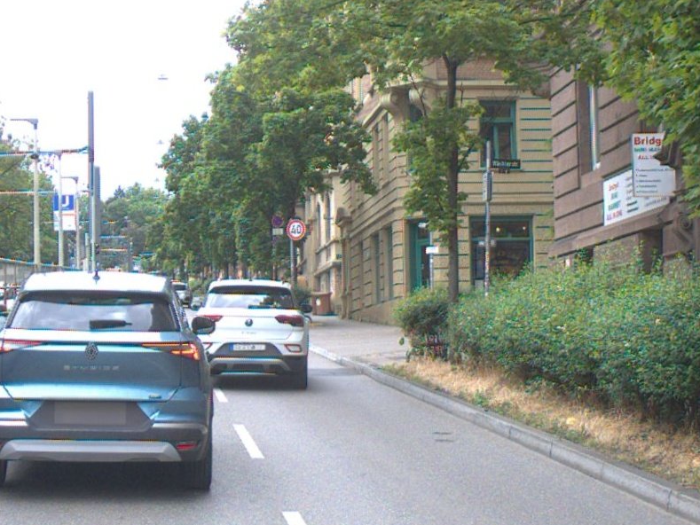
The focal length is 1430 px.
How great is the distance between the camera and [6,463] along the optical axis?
30.6ft

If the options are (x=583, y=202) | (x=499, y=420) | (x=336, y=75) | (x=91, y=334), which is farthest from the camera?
(x=583, y=202)

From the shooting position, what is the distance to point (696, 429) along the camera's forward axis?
12.1 metres

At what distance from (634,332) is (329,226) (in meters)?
49.8

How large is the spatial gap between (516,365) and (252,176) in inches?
1175

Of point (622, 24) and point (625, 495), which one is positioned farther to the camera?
point (622, 24)

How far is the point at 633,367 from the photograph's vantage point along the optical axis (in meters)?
12.4

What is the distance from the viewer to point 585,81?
22.3m

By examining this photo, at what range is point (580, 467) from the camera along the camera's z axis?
492 inches

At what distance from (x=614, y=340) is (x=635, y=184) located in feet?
28.8

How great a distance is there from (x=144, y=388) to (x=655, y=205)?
13827mm

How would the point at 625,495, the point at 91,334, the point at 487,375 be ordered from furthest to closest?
the point at 487,375 → the point at 625,495 → the point at 91,334

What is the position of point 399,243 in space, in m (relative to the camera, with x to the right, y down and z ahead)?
(1.50, -0.56, 44.05)

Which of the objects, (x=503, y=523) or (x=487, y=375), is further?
(x=487, y=375)

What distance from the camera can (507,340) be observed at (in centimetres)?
1689

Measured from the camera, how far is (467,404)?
17.1 m

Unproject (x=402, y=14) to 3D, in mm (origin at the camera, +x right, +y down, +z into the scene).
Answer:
(809, -3703, 22526)

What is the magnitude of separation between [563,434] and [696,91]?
13.6ft

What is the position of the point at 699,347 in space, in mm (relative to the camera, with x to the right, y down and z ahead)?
(2701, 626, 11265)

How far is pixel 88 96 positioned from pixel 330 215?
57.8 ft

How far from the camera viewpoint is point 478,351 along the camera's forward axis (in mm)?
19527

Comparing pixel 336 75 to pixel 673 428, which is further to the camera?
pixel 336 75

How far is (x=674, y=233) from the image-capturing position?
68.0 ft
